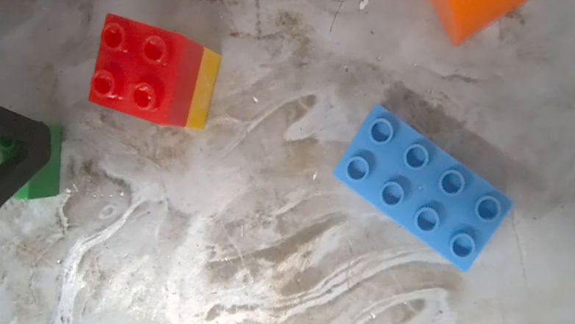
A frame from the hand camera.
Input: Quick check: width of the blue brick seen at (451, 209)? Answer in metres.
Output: 0.03
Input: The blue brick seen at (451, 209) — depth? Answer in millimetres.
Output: 191
